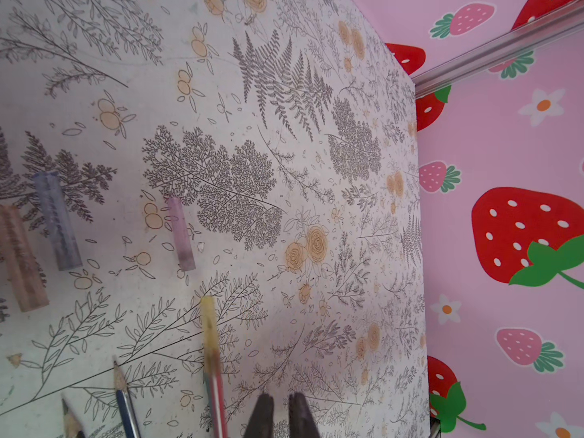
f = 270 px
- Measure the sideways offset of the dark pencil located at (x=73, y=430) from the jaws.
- Left by 108 millimetres
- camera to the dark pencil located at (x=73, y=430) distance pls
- 138 millimetres
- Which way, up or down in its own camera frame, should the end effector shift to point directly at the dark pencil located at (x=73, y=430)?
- Down
